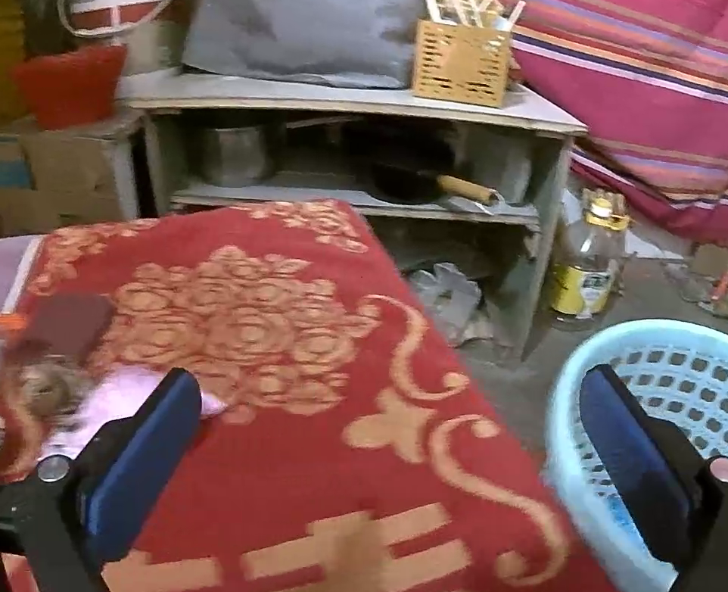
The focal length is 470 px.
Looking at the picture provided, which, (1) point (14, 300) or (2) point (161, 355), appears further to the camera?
(1) point (14, 300)

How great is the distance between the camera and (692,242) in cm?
133.9

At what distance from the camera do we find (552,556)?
193 millimetres

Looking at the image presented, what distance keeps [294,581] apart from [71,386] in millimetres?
169

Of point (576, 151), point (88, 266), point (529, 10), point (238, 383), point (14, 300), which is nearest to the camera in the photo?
point (238, 383)

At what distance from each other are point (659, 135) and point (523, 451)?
3.901ft

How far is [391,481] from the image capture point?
23.8 centimetres

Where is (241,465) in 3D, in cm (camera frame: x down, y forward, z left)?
(9.4, 24.1, 6.8)

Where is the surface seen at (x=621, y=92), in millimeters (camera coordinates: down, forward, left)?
(-503, 976, -656)

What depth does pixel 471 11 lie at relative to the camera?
0.665 metres

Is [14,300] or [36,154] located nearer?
[14,300]

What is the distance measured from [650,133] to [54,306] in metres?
1.331

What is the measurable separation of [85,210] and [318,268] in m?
0.513

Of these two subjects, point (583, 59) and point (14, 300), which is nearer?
point (14, 300)

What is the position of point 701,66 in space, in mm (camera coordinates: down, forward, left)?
(-599, 914, -921)

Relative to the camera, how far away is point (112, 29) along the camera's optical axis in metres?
0.739

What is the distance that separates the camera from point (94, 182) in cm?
63.8

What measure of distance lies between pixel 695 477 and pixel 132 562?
232mm

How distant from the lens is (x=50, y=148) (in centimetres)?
61.9

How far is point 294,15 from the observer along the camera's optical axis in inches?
27.70

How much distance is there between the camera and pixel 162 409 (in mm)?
93

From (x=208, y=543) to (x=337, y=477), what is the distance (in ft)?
0.257

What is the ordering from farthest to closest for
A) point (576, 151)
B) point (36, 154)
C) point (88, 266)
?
point (576, 151) → point (36, 154) → point (88, 266)
